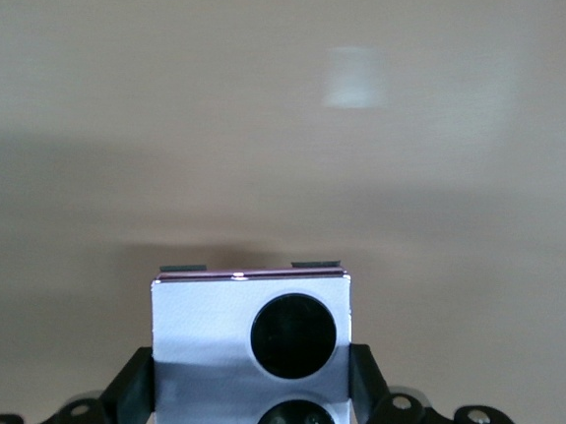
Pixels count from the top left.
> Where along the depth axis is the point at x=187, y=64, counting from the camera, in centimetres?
around 17.7 centimetres
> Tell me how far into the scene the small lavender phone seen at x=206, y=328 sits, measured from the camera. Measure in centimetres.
around 13.8 centimetres
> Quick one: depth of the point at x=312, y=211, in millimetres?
around 204 millimetres
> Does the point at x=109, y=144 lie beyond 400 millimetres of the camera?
nope
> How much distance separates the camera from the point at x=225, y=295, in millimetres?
around 139 millimetres
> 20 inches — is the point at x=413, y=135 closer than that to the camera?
yep
